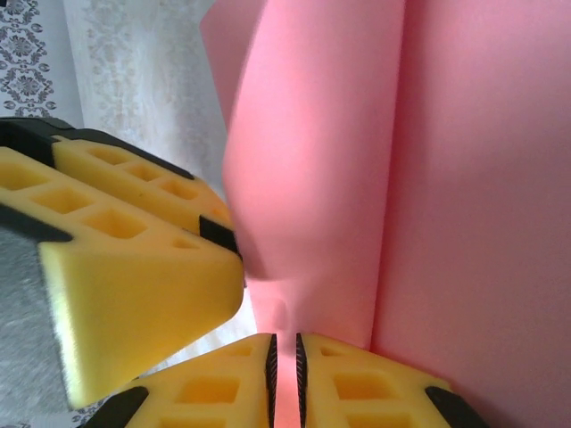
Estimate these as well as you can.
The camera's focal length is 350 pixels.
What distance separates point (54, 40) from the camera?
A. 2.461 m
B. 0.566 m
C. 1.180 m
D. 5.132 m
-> B. 0.566 m
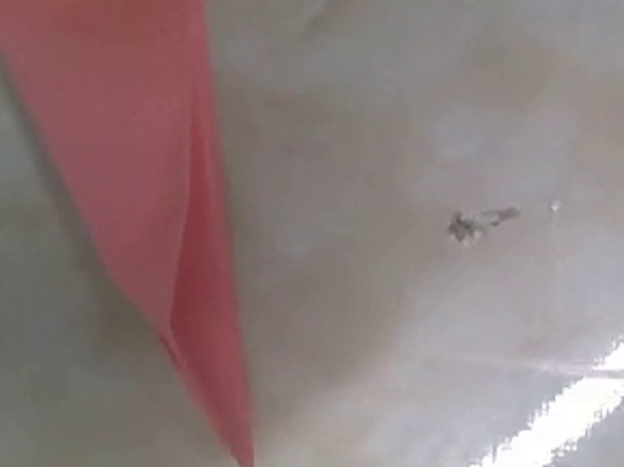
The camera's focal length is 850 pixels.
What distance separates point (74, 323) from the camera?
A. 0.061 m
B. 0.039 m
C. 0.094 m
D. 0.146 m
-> D. 0.146 m
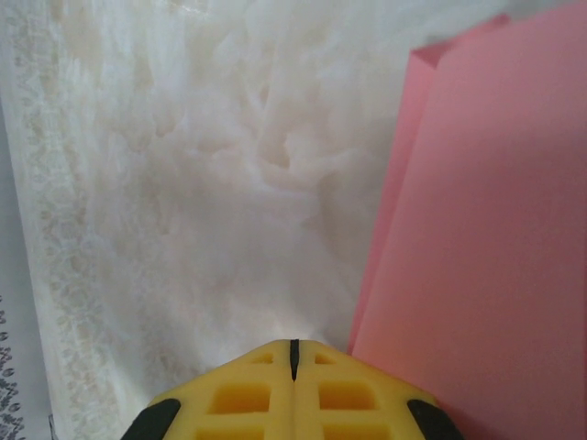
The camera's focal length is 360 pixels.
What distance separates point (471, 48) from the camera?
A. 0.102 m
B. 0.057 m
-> B. 0.057 m
